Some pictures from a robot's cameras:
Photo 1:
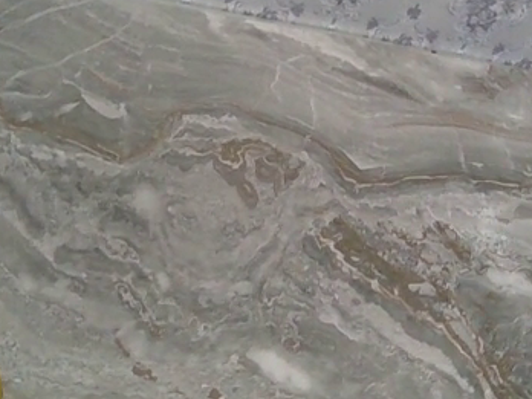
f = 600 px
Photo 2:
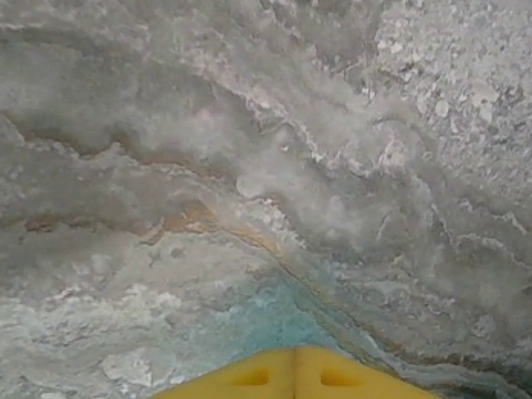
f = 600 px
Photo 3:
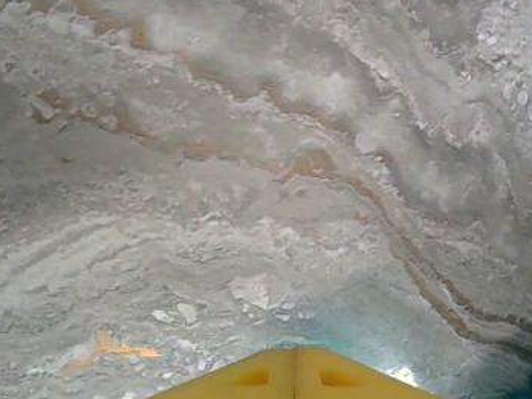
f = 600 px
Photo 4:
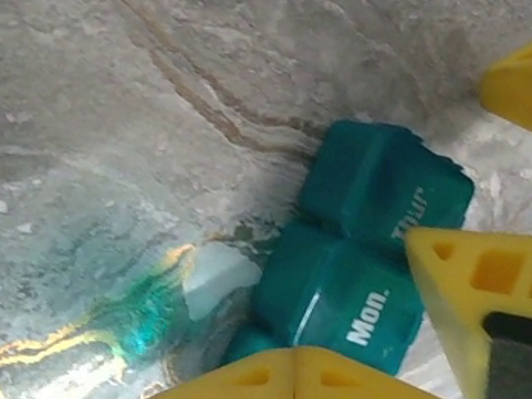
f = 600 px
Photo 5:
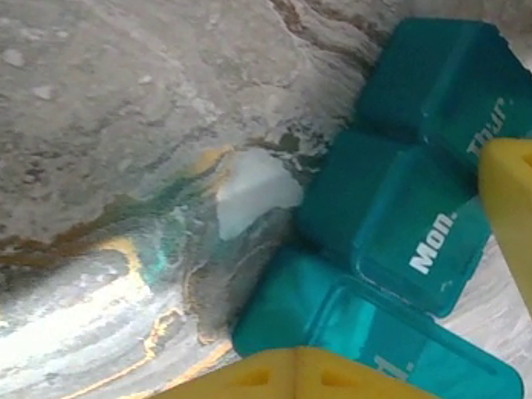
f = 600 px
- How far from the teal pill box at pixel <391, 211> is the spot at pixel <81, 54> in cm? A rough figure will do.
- It comes to 6 centimeters.
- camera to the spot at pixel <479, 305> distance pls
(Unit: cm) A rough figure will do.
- The depth is 19 centimeters.
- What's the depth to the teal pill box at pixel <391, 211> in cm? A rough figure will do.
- 12 centimeters or so.
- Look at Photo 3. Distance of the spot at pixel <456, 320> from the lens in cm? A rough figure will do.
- 17 centimeters from the camera.
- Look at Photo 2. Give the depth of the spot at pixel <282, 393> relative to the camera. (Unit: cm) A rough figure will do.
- The spot at pixel <282, 393> sits about 8 centimeters away.
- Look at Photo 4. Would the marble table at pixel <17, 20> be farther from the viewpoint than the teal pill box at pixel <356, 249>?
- No
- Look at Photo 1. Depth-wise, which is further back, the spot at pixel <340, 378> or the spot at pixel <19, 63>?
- That's the spot at pixel <19, 63>.
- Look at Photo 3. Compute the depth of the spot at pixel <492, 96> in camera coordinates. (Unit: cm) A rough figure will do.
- Somewhere near 16 centimeters.
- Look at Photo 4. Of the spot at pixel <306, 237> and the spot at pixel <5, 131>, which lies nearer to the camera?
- The closer one is the spot at pixel <5, 131>.
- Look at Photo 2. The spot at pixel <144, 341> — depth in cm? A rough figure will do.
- 13 centimeters or so.
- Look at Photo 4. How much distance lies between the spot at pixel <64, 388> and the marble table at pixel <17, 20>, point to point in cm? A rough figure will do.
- Best guess: 8 centimeters.
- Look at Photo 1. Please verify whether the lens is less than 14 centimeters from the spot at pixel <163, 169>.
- No
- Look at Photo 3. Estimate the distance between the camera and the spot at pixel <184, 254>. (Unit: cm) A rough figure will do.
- That's 14 centimeters.
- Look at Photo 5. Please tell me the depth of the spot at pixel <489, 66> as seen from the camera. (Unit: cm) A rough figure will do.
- 12 centimeters.
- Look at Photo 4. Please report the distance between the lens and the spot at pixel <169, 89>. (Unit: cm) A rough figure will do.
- About 13 centimeters from the camera.
